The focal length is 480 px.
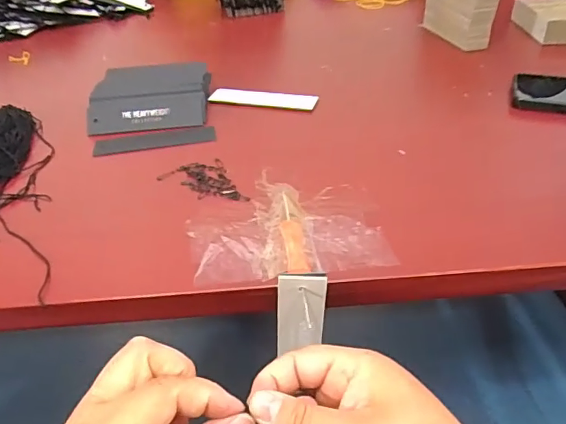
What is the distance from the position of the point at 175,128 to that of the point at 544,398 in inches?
39.80

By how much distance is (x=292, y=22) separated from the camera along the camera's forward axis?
847mm

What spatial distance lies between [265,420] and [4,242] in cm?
26.8

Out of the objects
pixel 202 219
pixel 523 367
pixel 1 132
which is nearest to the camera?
pixel 202 219

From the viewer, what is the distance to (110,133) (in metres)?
0.515

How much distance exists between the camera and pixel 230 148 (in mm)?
483

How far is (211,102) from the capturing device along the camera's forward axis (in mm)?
566

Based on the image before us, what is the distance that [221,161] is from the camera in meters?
0.462

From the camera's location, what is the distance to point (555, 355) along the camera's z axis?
1157mm

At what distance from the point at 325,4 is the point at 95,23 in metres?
0.433

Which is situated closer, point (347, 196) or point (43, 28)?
point (347, 196)

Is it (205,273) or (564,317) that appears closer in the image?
(205,273)

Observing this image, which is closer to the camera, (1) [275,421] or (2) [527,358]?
(1) [275,421]

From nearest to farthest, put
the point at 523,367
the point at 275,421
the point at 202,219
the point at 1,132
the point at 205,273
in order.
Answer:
1. the point at 275,421
2. the point at 205,273
3. the point at 202,219
4. the point at 1,132
5. the point at 523,367

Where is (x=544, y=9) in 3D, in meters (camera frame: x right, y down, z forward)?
(0.362, -0.281, 0.693)

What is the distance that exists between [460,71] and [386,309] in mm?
693

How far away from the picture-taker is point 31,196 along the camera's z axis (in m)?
0.427

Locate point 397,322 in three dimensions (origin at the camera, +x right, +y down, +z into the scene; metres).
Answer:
(0.277, 0.269, 1.191)

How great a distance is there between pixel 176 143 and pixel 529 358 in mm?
1023

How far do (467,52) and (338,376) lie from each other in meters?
0.560

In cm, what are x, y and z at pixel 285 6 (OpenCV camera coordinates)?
(0.3, -37.8, 88.5)

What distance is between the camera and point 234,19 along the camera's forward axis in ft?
2.837

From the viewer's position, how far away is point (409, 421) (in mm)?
225
